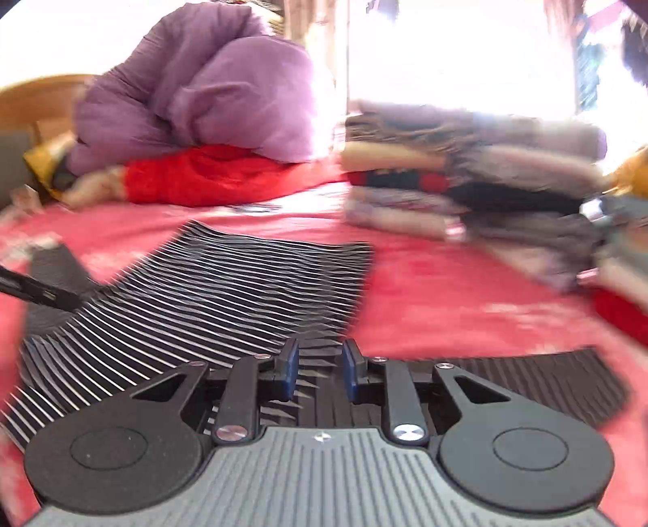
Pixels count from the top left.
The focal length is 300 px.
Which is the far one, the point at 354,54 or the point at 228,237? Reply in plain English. The point at 354,54, it's more distant.
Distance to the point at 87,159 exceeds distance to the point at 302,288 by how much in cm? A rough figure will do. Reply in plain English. About 31 cm.
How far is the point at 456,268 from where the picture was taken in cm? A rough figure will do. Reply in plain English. 37 cm.
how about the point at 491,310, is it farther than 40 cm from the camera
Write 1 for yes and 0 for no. 0
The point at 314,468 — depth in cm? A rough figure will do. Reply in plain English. 5 cm from the camera.
